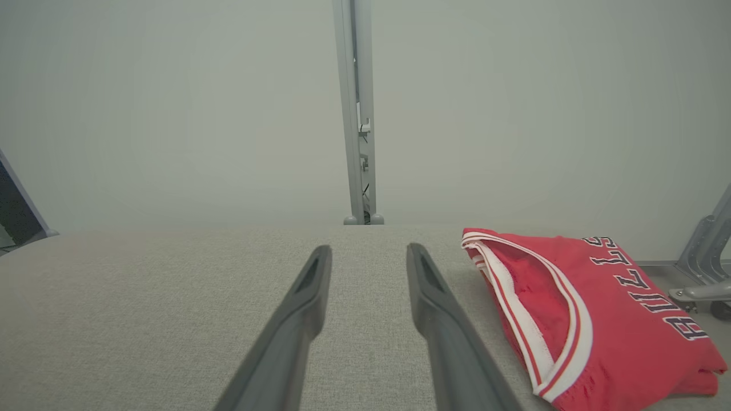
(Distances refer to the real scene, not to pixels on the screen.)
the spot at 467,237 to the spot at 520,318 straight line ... 9.2 cm
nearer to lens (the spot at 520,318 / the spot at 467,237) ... the spot at 520,318
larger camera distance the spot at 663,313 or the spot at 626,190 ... the spot at 626,190
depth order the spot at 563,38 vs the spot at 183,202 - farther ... the spot at 183,202
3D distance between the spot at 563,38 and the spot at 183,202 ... 101.6 cm
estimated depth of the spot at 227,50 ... 62.5 cm
